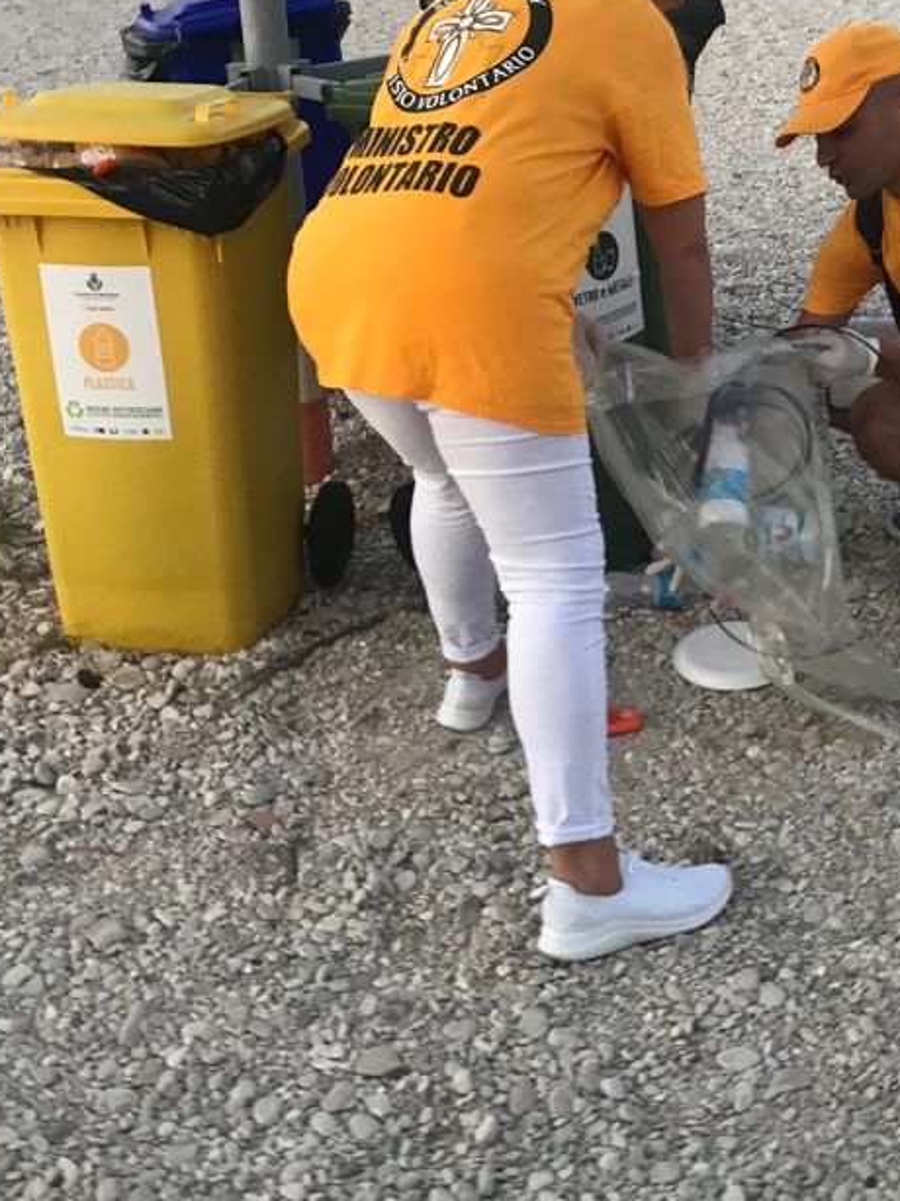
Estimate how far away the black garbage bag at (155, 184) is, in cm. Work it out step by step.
Edges: (52, 176), (284, 140)
Physical size: about 40.7 cm
Size in the image = sqrt((284 - 52)^2 + (176 - 140)^2) = 235 px
Focal length: about 1650 px
Distance from the camera = focal length * physical size / size in the image = 1650 * 40.7 / 235 = 285.8 cm
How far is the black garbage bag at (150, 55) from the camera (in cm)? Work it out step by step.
Edges: (121, 48), (181, 48)
Physical size: about 14.8 cm
Size in the image = 181 - 121 = 60 px
Distance from the camera = focal length * physical size / size in the image = 1650 * 14.8 / 60 = 407.0 cm
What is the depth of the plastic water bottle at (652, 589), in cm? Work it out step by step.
Edges: (606, 594), (696, 591)
Physical size: about 18.8 cm
Size in the image = sqrt((696 - 606)^2 + (594 - 591)^2) = 90 px
Distance from the camera = focal length * physical size / size in the image = 1650 * 18.8 / 90 = 344.7 cm
